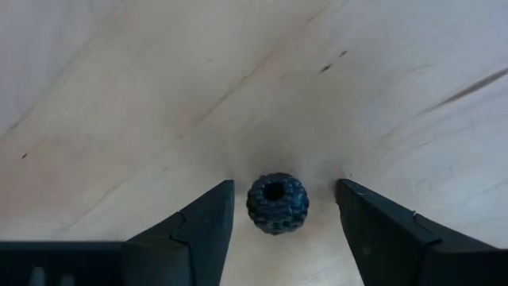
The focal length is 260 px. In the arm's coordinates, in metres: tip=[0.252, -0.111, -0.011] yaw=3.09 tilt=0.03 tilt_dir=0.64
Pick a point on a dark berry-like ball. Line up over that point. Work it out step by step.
Dark berry-like ball: at (277, 204)
Going straight down, the gripper lands at: (280, 190)
Offset right in the picture ≈ -0.002 m
Offset up in the picture ≈ 0.003 m
Picture right, in the arm's axes = (cos(yaw), sin(yaw)) = (cos(3.09), sin(3.09)) = (-0.999, 0.052)
Picture up, in the arm's axes = (-sin(yaw), cos(yaw)) = (-0.052, -0.999)
Move = offset right × picture right + offset up × picture up = -0.002 × (-0.999, 0.052) + 0.003 × (-0.052, -0.999) = (0.002, -0.003) m
Goal = tip + move = (0.252, -0.111) + (0.002, -0.003) = (0.254, -0.114) m
Length of the move = √(0.002² + (-0.003)²) = 0.004 m
Lined up to begin with (within 0.02 m)? 0.004 < 0.02, so yes
